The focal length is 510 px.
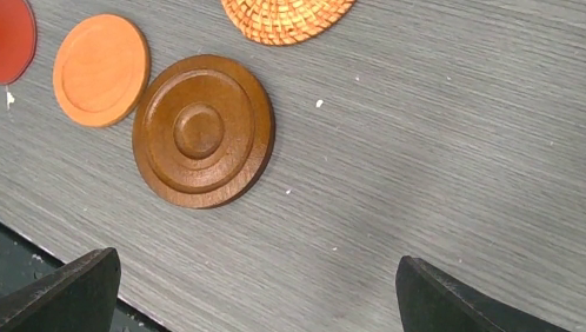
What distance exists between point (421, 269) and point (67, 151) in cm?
35.3

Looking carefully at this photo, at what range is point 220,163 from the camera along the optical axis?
0.352 meters

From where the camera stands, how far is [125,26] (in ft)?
1.300

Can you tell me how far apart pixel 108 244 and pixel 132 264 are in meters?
0.027

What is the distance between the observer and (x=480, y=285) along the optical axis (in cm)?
30.0

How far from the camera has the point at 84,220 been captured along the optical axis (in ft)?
1.288

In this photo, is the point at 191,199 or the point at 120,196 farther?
the point at 120,196

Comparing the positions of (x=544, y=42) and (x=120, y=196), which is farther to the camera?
(x=120, y=196)

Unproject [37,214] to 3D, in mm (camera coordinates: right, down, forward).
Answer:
(-213, 40, 408)

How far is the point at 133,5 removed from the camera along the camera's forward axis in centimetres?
40.4

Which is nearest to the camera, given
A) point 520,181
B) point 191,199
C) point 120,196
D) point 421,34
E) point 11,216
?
point 520,181

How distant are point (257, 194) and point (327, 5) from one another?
5.29 inches

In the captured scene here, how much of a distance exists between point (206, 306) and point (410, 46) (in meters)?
0.221

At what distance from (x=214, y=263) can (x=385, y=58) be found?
17.9 centimetres

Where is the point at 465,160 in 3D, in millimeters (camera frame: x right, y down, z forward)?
(103, -2, 313)

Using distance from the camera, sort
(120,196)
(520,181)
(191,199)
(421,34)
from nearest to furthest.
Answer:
(520,181) < (421,34) < (191,199) < (120,196)

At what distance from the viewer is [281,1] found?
35.9cm

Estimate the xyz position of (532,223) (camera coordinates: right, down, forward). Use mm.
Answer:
(137, 33, 297)

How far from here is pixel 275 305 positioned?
1.102 ft

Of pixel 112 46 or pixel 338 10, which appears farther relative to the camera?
pixel 112 46

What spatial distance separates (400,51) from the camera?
0.334 meters

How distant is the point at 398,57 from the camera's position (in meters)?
0.334

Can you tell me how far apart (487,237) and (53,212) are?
0.326 meters
